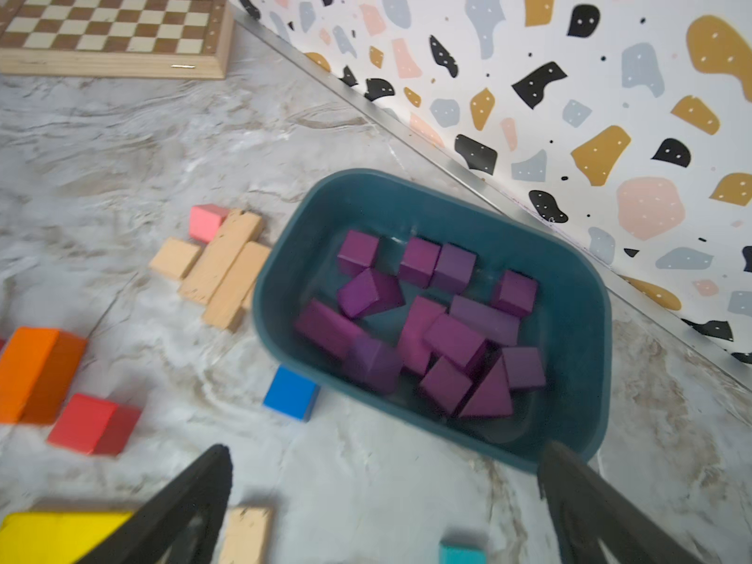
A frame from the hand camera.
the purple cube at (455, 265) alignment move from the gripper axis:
56 millimeters right / 24 millimeters down
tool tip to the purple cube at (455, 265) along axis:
188 millimeters
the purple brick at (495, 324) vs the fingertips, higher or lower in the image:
higher
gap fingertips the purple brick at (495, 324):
197 millimeters
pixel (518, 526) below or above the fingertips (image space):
below
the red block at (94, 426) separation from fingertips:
218 millimeters
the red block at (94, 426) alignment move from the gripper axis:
188 millimeters left / 80 millimeters down
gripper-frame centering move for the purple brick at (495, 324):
90 millimeters right / 64 millimeters down
